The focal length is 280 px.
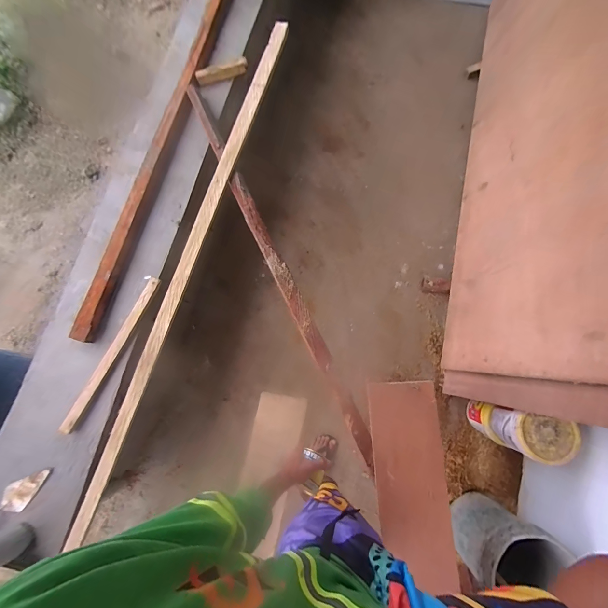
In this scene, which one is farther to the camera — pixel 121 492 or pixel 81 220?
pixel 81 220

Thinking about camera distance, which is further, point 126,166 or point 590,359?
point 126,166

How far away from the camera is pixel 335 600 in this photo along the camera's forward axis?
0.32 meters

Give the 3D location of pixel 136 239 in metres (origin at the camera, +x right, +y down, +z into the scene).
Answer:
(-0.635, -0.246, 1.079)

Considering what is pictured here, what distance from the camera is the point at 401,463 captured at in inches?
33.33

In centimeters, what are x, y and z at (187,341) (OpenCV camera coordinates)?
(-58.6, 18.8, 143.1)

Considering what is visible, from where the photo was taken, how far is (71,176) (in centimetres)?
190.3

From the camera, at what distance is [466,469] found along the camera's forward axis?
129.5 centimetres

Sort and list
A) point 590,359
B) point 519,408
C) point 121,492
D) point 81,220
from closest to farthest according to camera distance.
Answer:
1. point 590,359
2. point 519,408
3. point 121,492
4. point 81,220

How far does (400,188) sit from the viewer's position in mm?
1571

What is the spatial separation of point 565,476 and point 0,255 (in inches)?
124.12

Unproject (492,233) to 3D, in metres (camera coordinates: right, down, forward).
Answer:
(0.799, -0.297, 1.204)

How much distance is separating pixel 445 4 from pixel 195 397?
293.7 centimetres

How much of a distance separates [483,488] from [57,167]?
3138mm

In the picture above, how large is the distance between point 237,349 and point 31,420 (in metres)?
0.81

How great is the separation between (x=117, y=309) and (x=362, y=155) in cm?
145.7

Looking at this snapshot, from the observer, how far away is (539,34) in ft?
3.98

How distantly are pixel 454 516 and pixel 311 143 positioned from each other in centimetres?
191.6

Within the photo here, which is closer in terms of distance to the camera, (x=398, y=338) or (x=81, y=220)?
(x=398, y=338)

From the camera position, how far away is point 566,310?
0.85m

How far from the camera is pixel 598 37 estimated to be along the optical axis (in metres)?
0.94

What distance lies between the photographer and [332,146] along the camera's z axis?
161.9cm

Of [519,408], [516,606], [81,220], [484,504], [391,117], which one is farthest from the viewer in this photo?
[81,220]
